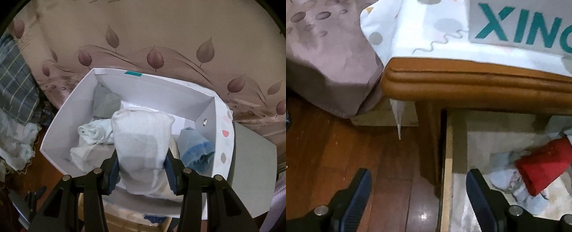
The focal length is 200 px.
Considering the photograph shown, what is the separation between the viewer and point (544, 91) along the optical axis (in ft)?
0.497

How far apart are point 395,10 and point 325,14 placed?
20.6 centimetres

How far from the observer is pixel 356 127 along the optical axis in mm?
681

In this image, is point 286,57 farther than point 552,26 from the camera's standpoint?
Yes

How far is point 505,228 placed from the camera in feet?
0.219

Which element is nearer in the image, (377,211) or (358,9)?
(358,9)

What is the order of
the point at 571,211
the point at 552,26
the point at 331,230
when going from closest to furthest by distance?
the point at 331,230 → the point at 552,26 → the point at 571,211

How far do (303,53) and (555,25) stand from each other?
22.73 inches

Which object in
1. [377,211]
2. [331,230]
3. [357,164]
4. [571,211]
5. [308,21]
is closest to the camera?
[331,230]

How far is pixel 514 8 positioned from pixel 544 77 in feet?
0.209

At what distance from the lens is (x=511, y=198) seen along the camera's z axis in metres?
0.292

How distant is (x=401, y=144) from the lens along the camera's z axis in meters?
0.636

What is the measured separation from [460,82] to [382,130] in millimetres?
551

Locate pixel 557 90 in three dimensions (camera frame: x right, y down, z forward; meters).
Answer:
(0.115, -0.024, 0.149)

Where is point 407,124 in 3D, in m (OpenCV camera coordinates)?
(-0.073, 0.030, 0.660)

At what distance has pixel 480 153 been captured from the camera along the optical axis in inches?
13.47

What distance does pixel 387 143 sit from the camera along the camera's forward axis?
0.640 meters

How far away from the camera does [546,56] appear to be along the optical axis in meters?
0.160

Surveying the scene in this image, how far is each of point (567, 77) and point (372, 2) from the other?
1.537 ft

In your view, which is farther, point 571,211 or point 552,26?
point 571,211

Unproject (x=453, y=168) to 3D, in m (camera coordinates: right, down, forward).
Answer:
(0.044, 0.091, 0.330)

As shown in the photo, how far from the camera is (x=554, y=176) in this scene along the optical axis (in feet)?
0.873
